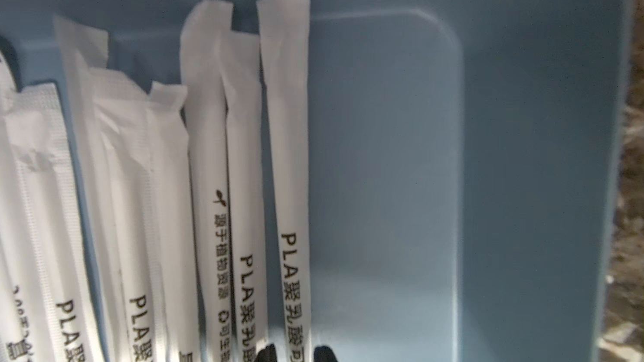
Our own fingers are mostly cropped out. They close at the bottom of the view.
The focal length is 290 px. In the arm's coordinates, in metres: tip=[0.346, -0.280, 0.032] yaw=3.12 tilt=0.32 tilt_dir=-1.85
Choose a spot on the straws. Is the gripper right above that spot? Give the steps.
Straws: pixel (133, 212)
Going straight down, the gripper lands at: (289, 349)
Error right in the picture ≈ -0.049 m
Error up in the picture ≈ 0.046 m
Picture right, in the arm's axes = (cos(yaw), sin(yaw)) = (cos(3.12), sin(3.12)) = (-1.000, 0.022)
Picture up, in the arm's axes = (-sin(yaw), cos(yaw)) = (-0.022, -1.000)
Move = error right × picture right + error up × picture up = -0.049 × (-1.000, 0.022) + 0.046 × (-0.022, -1.000) = (0.048, -0.047) m
New position = tip + move = (0.346, -0.280) + (0.048, -0.047) = (0.394, -0.327) m
Length of the move = √(0.048² + (-0.047)²) = 0.067 m
Lined up (within 0.02 m)? 0.067 ≥ 0.02, so no
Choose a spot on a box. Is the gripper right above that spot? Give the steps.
Box: pixel (512, 167)
Going straight down, the gripper lands at: (289, 349)
Error right in the picture ≈ 0.062 m
Error up in the picture ≈ 0.058 m
Picture right, in the arm's axes = (cos(yaw), sin(yaw)) = (cos(3.12), sin(3.12)) = (-1.000, 0.022)
Picture up, in the arm's axes = (-sin(yaw), cos(yaw)) = (-0.022, -1.000)
Move = error right × picture right + error up × picture up = 0.062 × (-1.000, 0.022) + 0.058 × (-0.022, -1.000) = (-0.063, -0.057) m
New position = tip + move = (0.346, -0.280) + (-0.063, -0.057) = (0.283, -0.337) m
Length of the move = √((-0.063)² + (-0.057)²) = 0.085 m
Lined up (within 0.02 m)? 0.085 ≥ 0.02, so no
